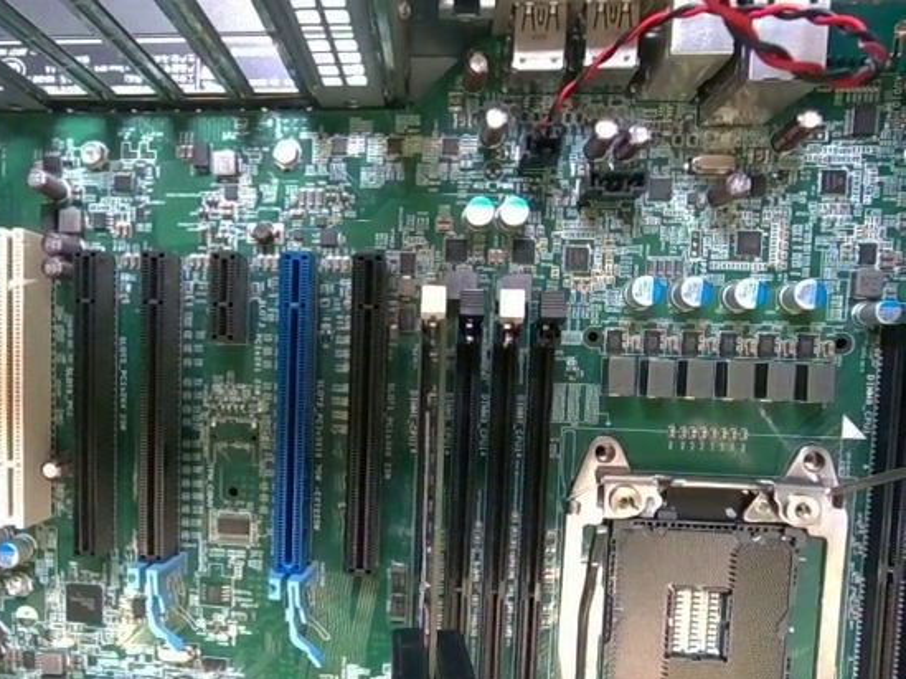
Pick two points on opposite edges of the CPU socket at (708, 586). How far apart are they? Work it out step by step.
Real span ≈ 7.8 cm
Edges: (561, 575), (844, 597)
Span in the image = √((844 − 561)² + (597 − 575)²) = 284 px
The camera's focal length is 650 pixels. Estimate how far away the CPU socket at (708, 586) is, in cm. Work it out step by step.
Depth = focal length × real span / span in the image = 650 × 7.8 / 284 = 17.9 cm
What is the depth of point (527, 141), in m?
0.17
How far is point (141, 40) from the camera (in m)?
0.15
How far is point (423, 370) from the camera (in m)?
0.19
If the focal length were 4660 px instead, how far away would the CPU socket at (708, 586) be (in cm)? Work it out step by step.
Depth = focal length × real span / span in the image = 4660 × 7.8 / 284 = 128.0 cm
